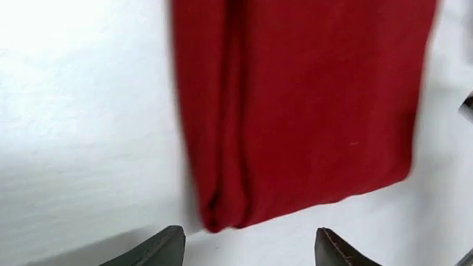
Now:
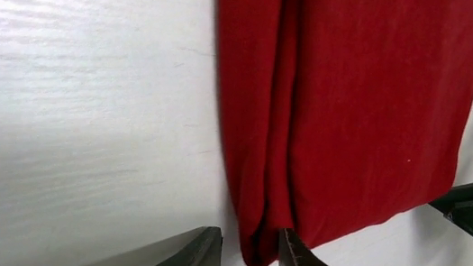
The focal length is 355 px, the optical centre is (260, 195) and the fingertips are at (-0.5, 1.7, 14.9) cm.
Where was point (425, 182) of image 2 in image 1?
[378, 167]
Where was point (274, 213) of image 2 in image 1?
[227, 186]
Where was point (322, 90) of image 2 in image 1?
[265, 82]
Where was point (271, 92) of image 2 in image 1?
[222, 83]
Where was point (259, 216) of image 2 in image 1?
[214, 187]
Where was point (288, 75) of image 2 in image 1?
[235, 69]
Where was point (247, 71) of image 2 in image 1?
[198, 66]
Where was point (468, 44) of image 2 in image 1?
[412, 44]
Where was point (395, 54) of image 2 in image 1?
[333, 51]
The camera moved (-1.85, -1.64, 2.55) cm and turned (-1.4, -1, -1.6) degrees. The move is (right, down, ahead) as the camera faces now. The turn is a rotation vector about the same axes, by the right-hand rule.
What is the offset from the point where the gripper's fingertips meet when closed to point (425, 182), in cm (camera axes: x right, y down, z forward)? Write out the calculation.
Same point in image 1: (378, 167)
Lens distortion: small
Without the rotation = (378, 167) rotated by (1.4, 1, 1.6) degrees = (386, 161)
Disparity in x = 386 - 425 = -39 px
Pixels from centre = 386 - 260 = 126 px
Depth = (focal length * move right - pixels from centre * move ahead) / disparity = (355 * (-1.85) - 126 * 2.55) / (-39) = (-656.75 - 321.3) / (-39) = -978.05 / (-39) = 25.1 cm
Right of the camera = (x - centre x) * depth / focal length = (425 - 260) * 25.1 / 355 = 11.7 cm
Down from the camera = (y - centre y) * depth / focal length = (182 - 195) * 25.1 / 355 = -0.9 cm
Offset = (right, down, depth) - fingertips = (11.7, -0.9, 25.1) - (-0.5, 1.7, 14.9) = (12.2, -2.6, 10.2) cm
Would the fingertips close on that exact spot? no
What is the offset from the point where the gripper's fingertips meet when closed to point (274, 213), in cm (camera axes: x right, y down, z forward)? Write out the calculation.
Same point in image 1: (227, 186)
Lens distortion: small
Without the rotation = (227, 186) rotated by (1.4, 1, 1.6) degrees = (234, 177)
Disparity in x = 234 - 274 = -40 px
Pixels from centre = 234 - 260 = -26 px
Depth = (focal length * move right - pixels from centre * move ahead) / disparity = (355 * (-1.85) - (-26) * 2.55) / (-40) = (-656.75 - (-66.3)) / (-40) = -590.45 / (-40) = 14.8 cm
Right of the camera = (x - centre x) * depth / focal length = (274 - 260) * 14.8 / 355 = 0.6 cm
Down from the camera = (y - centre y) * depth / focal length = (213 - 195) * 14.8 / 355 = 0.8 cm
Offset = (right, down, depth) - fingertips = (0.6, 0.8, 14.8) - (-0.5, 1.7, 14.9) = (1.1, -0.9, -0.1) cm
Would the fingertips close on that exact spot? maybe
